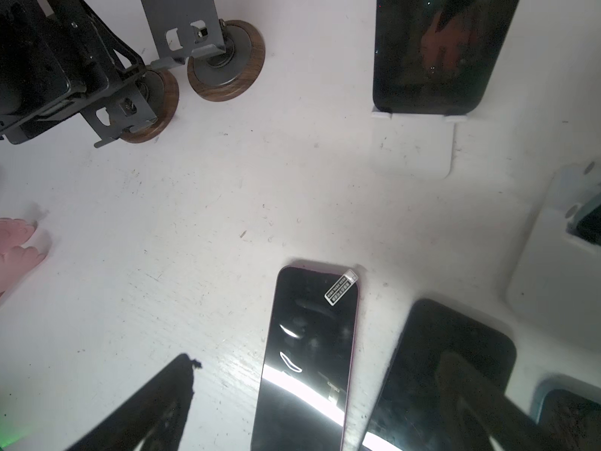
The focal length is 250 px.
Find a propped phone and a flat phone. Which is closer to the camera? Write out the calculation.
Propped phone: at (427, 58), depth ≈ 15.6 cm
Flat phone: at (311, 313), depth ≈ 20.8 cm
Compare the depths: 15.6 < 20.8
Closer to the camera: propped phone
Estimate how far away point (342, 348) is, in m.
0.198
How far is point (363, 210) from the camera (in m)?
0.223
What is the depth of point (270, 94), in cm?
26.7
